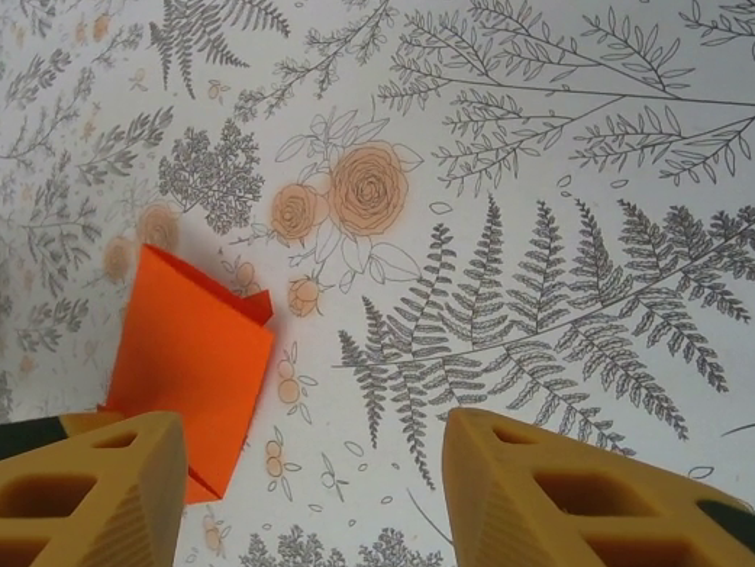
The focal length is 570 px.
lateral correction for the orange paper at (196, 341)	left
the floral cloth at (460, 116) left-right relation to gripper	right
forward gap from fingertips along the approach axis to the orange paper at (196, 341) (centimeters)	16.3
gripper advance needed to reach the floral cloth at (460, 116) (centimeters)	14.7
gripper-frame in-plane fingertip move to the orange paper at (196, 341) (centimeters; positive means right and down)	[-5.8, 10.4]
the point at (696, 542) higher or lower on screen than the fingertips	lower
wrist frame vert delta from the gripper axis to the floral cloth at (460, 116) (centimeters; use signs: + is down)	-1.4
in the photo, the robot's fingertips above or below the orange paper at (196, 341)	below
